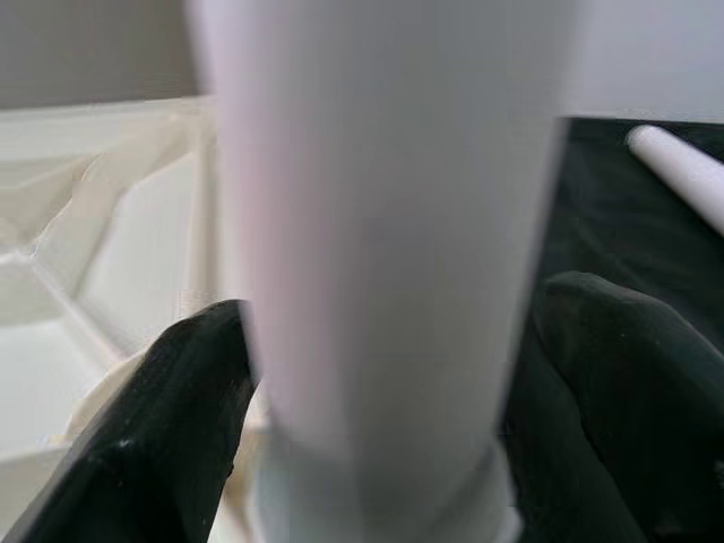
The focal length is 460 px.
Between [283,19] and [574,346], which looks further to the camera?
[574,346]

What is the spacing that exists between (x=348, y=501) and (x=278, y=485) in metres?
0.016

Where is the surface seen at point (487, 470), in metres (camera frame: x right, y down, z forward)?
(0.020, 0.032, 0.073)

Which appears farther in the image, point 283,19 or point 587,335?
point 587,335

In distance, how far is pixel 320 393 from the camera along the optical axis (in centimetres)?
6.2

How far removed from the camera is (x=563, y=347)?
8.1 centimetres

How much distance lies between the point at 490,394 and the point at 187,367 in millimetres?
44

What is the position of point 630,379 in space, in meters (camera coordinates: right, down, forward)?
(0.041, 0.017, 0.069)

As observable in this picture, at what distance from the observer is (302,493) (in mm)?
75

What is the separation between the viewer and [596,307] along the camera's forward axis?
0.255 ft

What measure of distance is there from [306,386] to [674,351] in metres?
0.052

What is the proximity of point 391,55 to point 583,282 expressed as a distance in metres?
0.062

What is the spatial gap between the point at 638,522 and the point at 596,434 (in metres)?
0.012

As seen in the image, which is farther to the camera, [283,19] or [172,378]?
[172,378]

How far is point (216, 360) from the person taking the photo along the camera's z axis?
0.233 ft

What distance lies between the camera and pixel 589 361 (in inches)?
2.98

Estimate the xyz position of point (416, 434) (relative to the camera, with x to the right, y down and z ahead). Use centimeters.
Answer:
(0.7, 2.3, 6.3)

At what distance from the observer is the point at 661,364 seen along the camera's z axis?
0.065 metres

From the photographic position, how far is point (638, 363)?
0.225ft

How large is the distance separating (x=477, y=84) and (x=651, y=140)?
19.41 inches

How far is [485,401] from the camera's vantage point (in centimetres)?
6.5
